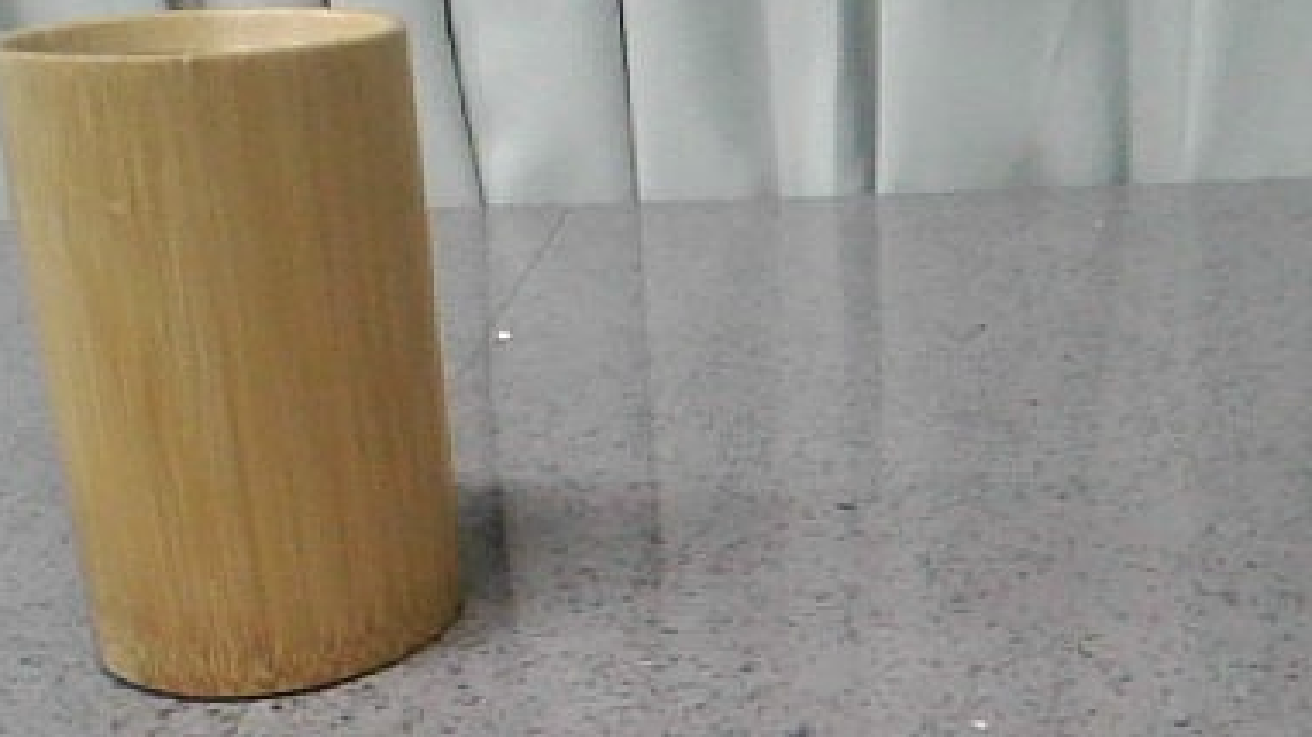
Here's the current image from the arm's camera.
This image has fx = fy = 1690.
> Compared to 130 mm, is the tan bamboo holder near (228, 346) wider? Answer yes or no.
No
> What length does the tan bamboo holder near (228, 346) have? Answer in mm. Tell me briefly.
152 mm, roughly.
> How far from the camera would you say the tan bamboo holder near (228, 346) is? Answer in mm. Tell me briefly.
Around 323 mm.
